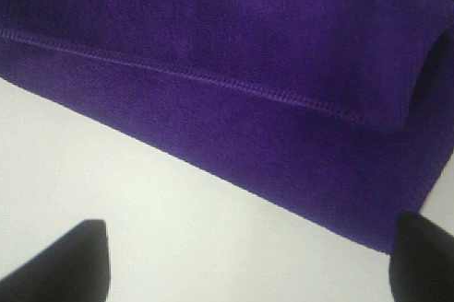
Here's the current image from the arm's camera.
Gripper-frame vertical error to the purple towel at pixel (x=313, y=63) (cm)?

up by 2.6

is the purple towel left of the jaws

No.

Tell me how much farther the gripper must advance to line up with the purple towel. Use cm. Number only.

10.4

